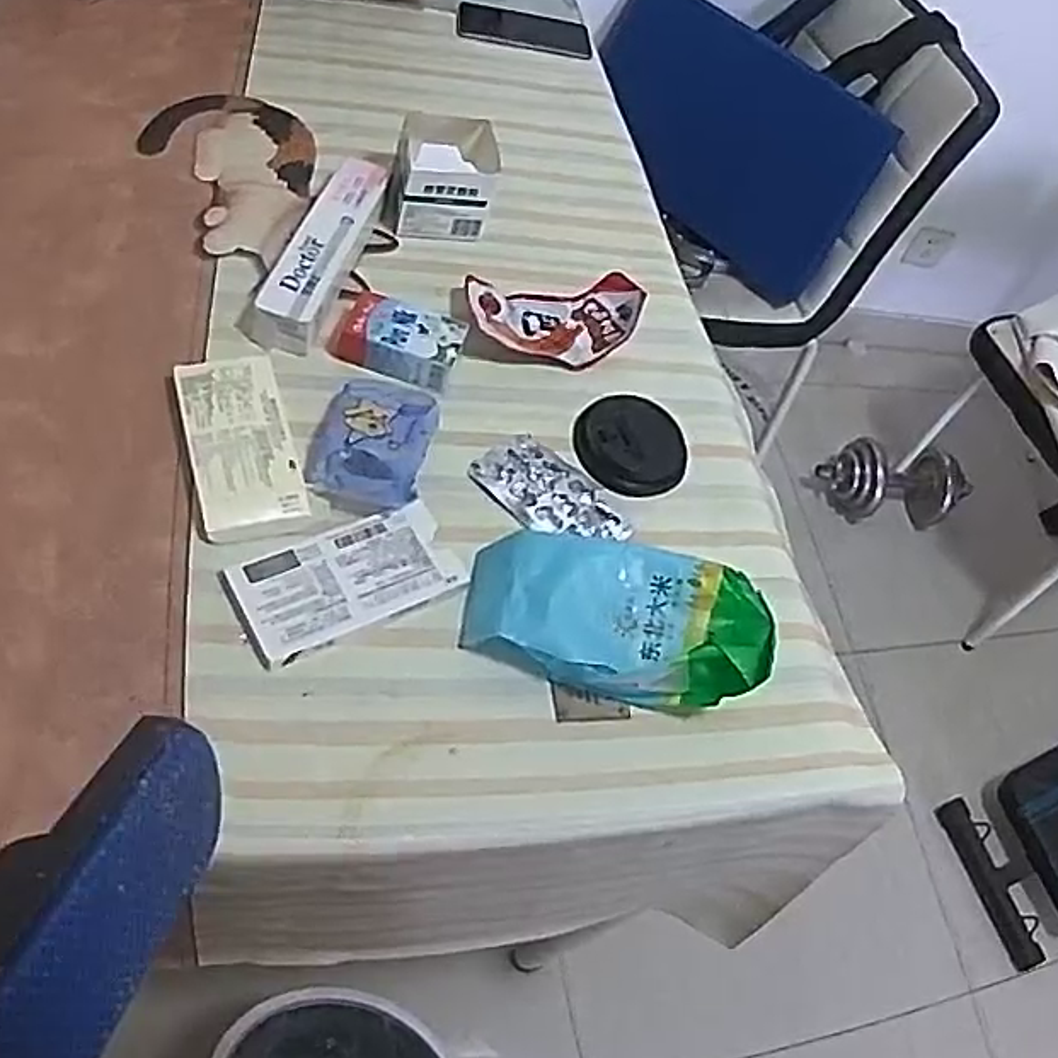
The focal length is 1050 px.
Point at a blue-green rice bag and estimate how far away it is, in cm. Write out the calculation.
Location: (627, 624)
Edge pixels: (467, 591), (774, 655)
Size in the image = sqrt((774 - 467)^2 + (655 - 591)^2) = 314 px
Physical size ≈ 20.2 cm
Depth = focal length * physical size / size in the image = 1050 * 20.2 / 314 = 67.5 cm
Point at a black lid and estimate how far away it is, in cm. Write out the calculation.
Location: (631, 440)
Edge pixels: (573, 446), (687, 446)
Size in the image = 687 - 573 = 114 px
Physical size ≈ 9.1 cm
Depth = focal length * physical size / size in the image = 1050 * 9.1 / 114 = 83.8 cm
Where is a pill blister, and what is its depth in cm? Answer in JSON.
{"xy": [551, 491], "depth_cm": 76.6}
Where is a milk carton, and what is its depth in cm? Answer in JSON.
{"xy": [397, 338], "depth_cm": 77.2}
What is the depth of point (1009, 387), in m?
1.733
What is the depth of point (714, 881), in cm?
72.1
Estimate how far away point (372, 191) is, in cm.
86.6
